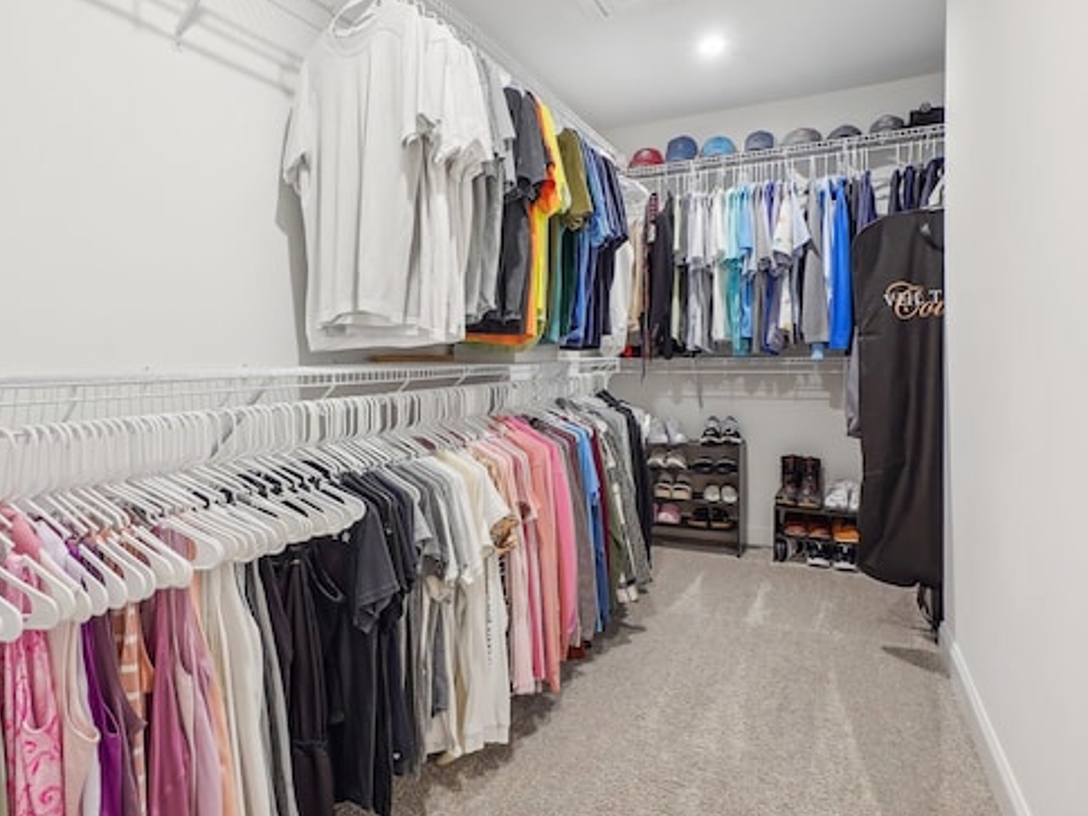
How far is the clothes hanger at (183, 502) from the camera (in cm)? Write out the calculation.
Edges: (213, 416), (198, 571)
Actual size ≈ 30.9 cm
Size in the image = √((213 − 198)² + (571 − 416)²) = 156 px
Focal length ≈ 680 px
Depth = focal length × actual size ÷ size in the image = 680 × 30.9 ÷ 156 = 134.7 cm
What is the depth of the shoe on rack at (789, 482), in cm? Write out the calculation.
Edges: (792, 454), (786, 503)
Actual size ≈ 31.1 cm
Size in the image = √((792 − 786)² + (503 − 454)²) = 49 px
Depth = focal length × actual size ÷ size in the image = 680 × 31.1 ÷ 49 = 431.6 cm
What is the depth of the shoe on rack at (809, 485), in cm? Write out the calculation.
Edges: (810, 455), (811, 507)
Actual size ≈ 32.0 cm
Size in the image = √((811 − 810)² + (507 − 455)²) = 52 px
Depth = focal length × actual size ÷ size in the image = 680 × 32.0 ÷ 52 = 418.5 cm
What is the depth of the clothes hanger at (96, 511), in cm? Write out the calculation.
Edges: (113, 420), (113, 608)
Actual size ≈ 34.4 cm
Size in the image = 608 − 420 = 188 px
Depth = focal length × actual size ÷ size in the image = 680 × 34.4 ÷ 188 = 124.4 cm
